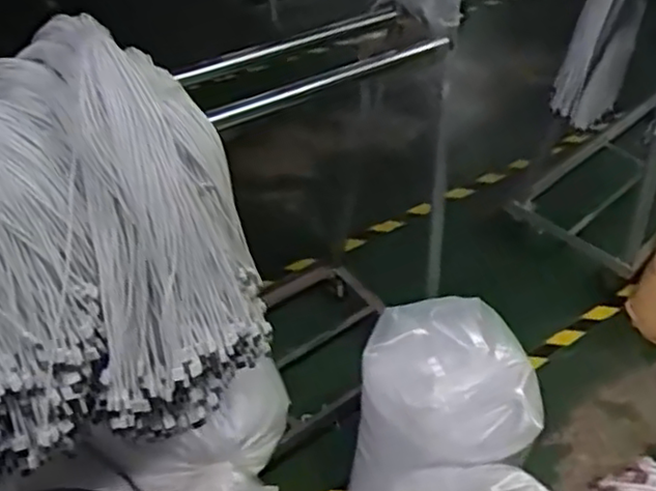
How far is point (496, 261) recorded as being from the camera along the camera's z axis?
205.6 cm

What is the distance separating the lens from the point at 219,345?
3.206ft

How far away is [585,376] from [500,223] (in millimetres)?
527

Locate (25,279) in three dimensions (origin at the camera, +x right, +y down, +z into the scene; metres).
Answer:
(-0.342, 0.038, 0.813)

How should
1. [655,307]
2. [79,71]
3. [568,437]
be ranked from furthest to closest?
[655,307]
[568,437]
[79,71]

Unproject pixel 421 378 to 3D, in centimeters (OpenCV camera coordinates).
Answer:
(17.4, 24.7, 130.8)

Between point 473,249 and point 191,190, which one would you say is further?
point 473,249

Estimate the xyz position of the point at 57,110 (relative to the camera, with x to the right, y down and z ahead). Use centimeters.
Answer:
(-33.0, -16.5, 86.5)

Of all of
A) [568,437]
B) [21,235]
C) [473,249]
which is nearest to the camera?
[21,235]

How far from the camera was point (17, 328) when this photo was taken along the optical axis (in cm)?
82.3

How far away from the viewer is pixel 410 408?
126.2cm

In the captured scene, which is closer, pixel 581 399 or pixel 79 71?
pixel 79 71

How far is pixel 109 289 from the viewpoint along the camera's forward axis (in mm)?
882

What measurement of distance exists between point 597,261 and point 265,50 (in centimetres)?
126.5

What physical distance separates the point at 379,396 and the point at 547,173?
1.191m

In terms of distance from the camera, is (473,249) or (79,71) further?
(473,249)

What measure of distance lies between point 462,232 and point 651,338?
597mm

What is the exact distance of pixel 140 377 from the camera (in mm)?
938

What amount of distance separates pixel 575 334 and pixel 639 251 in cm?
30.5

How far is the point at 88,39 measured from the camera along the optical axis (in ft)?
3.016

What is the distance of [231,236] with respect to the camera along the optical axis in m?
1.032

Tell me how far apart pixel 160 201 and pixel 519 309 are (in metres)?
1.317

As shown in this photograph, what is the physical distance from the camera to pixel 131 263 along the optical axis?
89.1cm
